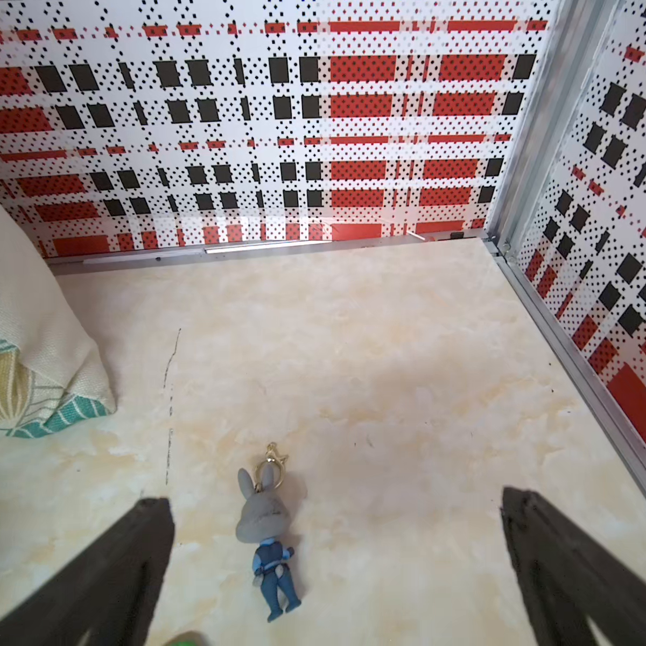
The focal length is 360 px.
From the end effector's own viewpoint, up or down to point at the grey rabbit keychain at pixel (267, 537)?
Down.
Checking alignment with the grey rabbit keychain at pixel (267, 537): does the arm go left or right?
Left.
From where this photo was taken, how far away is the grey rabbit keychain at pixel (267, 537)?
23.1 centimetres.
